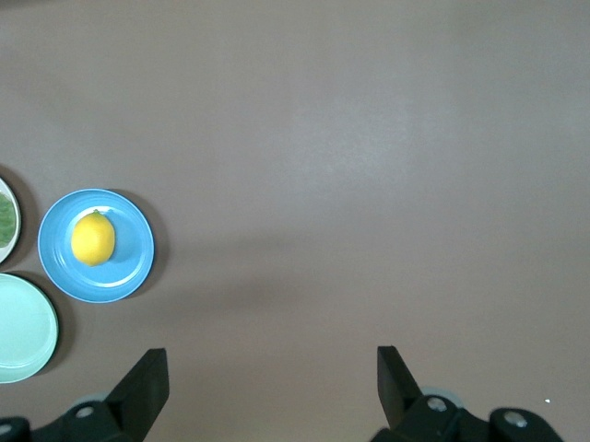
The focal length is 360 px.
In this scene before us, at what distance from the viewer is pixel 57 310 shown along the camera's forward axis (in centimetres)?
64.5

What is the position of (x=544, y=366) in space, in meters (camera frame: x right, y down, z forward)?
(0.451, 0.262, 0.644)

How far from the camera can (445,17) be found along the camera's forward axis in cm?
58.8

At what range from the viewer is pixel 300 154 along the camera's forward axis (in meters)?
0.612

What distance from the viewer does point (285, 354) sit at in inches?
25.48

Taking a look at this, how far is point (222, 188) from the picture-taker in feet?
2.033

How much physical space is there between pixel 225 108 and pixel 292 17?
7.40 inches

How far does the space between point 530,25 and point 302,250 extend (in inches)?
21.05

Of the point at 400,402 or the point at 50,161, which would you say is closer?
the point at 400,402

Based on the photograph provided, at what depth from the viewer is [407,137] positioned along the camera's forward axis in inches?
23.91

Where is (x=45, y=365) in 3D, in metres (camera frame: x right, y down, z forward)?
(-0.454, 0.258, 0.637)

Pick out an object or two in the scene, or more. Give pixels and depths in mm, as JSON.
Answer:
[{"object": "blue plate", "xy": [130, 264], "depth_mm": 624}, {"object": "lemon", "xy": [93, 238], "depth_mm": 565}]

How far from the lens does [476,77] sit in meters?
0.596

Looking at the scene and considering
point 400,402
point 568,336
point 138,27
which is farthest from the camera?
point 568,336

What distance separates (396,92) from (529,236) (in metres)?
0.343

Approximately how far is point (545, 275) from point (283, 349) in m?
0.485

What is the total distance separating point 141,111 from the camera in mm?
608

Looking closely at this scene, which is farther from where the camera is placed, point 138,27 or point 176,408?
point 176,408
